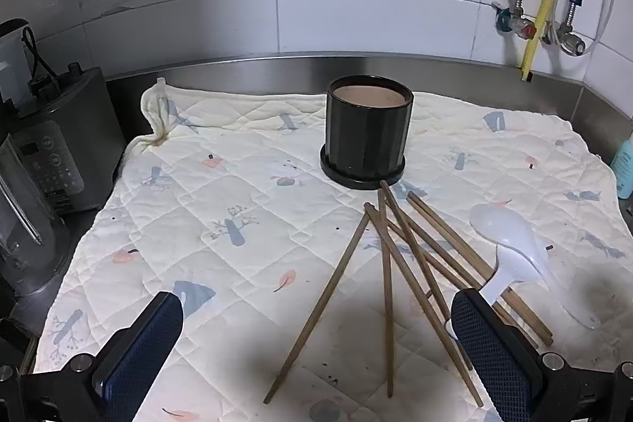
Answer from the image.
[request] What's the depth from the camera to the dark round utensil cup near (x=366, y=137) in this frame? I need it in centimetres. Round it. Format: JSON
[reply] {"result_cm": 35}
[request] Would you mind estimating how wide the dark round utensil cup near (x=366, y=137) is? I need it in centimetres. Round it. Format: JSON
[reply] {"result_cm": 10}
